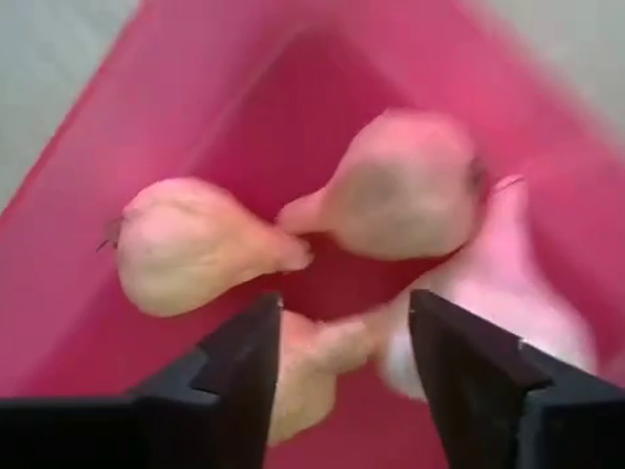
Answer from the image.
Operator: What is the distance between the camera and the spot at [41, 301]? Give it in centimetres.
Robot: 19.3 cm.
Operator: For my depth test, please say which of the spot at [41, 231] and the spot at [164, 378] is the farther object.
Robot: The spot at [41, 231].
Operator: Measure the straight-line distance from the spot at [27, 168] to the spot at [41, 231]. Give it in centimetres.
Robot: 2.7 cm.
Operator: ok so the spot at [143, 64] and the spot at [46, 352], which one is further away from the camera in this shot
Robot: The spot at [46, 352].
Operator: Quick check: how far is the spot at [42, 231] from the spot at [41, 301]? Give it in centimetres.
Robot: 3.4 cm.
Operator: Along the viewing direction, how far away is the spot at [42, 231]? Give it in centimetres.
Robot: 18.4 cm.
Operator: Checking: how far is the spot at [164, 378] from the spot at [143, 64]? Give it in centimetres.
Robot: 13.8 cm.
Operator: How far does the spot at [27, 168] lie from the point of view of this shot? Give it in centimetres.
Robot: 17.9 cm.
